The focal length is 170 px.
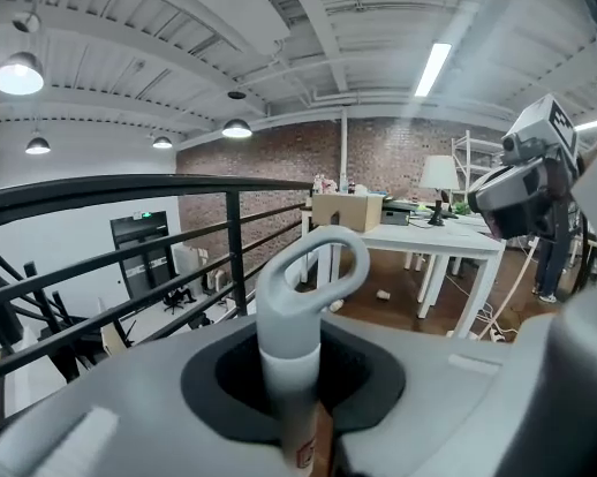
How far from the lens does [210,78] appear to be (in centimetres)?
184.8

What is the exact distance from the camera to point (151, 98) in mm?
2194

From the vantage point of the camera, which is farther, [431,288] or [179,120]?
[179,120]

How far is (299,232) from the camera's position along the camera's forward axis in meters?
3.945

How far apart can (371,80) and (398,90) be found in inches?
23.79

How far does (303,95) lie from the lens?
278.5cm

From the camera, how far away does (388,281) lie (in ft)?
5.584

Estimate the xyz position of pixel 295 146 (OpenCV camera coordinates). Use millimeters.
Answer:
(-38, -1998, 3512)

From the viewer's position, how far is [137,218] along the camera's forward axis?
12.964ft

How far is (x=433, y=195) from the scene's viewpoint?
112.14 inches

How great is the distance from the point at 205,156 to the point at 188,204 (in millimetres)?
1744

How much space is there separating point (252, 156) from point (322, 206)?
388.3 cm

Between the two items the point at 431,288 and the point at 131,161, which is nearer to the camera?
the point at 431,288

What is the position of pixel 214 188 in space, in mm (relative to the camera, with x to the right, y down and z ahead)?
(-364, -220, 691)

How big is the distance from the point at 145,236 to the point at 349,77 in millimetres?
6632

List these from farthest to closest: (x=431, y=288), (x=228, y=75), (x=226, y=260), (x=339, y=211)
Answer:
1. (x=228, y=75)
2. (x=431, y=288)
3. (x=226, y=260)
4. (x=339, y=211)

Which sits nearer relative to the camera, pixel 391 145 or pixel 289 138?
pixel 391 145

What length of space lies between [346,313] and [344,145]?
300.6 cm

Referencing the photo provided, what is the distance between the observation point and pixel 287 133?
11.406ft

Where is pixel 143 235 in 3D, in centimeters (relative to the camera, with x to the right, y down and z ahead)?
(-474.7, -4.0, 418.6)

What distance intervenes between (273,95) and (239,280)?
3874mm

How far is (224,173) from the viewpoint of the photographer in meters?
4.320

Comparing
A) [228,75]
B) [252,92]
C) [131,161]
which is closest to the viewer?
[228,75]
